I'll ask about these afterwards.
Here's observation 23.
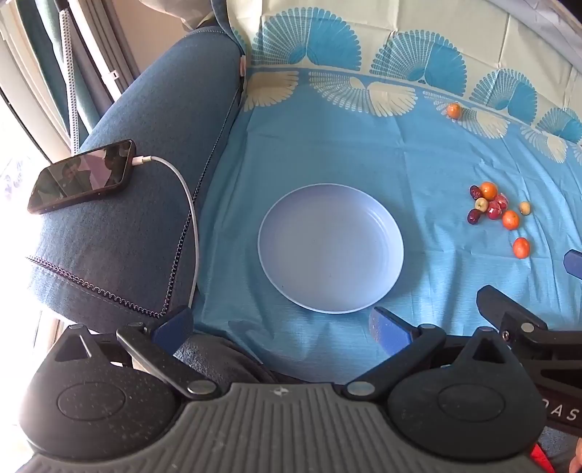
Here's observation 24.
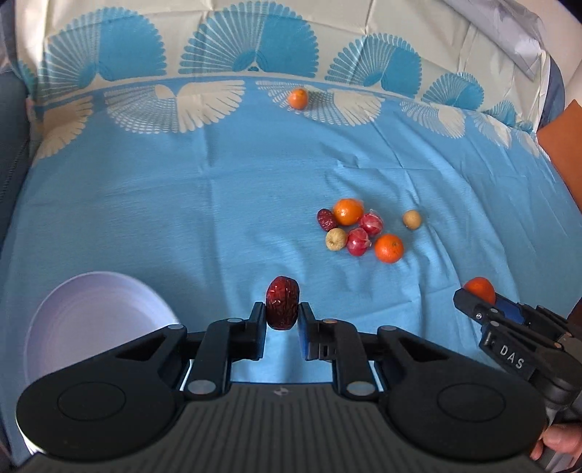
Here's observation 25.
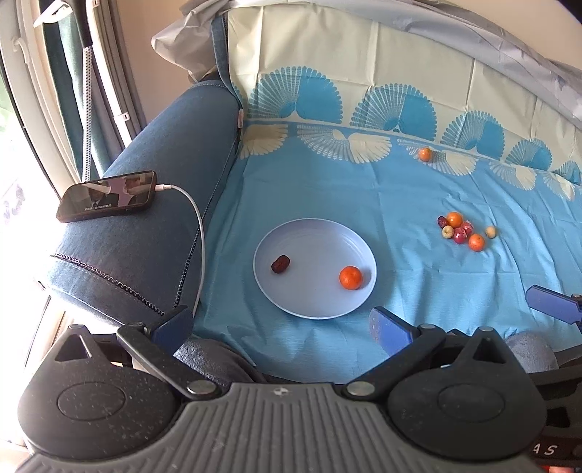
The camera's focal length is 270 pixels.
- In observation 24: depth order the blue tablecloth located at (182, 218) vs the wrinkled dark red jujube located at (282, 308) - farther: The blue tablecloth
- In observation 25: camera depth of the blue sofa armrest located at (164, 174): 15 in
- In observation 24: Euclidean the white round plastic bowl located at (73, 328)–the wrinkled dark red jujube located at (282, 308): 10 in
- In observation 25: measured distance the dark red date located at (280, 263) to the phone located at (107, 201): 11 in
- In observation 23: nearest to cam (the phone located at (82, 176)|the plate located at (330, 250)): The phone
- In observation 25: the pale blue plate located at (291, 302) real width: 8 in
